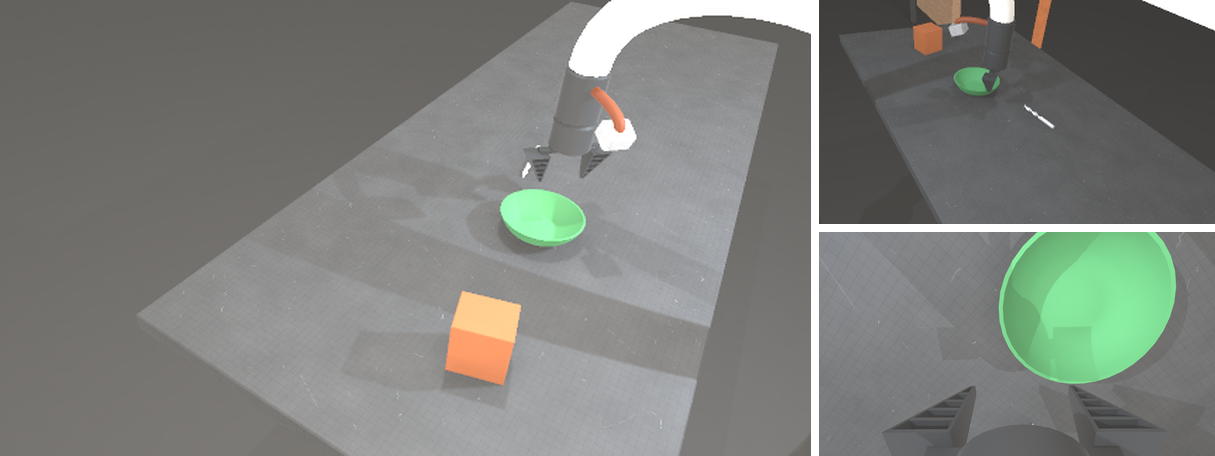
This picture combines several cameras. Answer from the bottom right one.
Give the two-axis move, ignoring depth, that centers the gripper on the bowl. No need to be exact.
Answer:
In the wrist camera view, aligning the jaws with the bowl takes a move of 0.06 meters right and 0.05 meters up.
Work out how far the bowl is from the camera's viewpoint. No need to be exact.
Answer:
The depth of the bowl is 0.17 meters.
